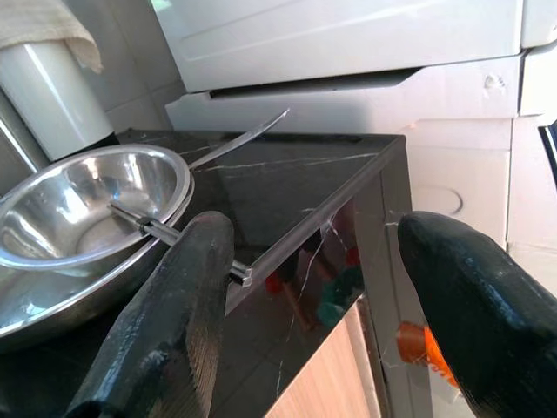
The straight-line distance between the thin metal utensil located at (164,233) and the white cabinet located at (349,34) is 11 inches.
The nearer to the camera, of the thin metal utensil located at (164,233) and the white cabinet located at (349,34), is the thin metal utensil.
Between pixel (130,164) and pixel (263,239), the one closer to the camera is pixel (263,239).
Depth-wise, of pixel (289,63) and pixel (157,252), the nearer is pixel (157,252).
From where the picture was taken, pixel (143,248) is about 8 inches away.
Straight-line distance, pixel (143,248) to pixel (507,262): 7 inches.
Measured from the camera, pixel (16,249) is 8 inches away.
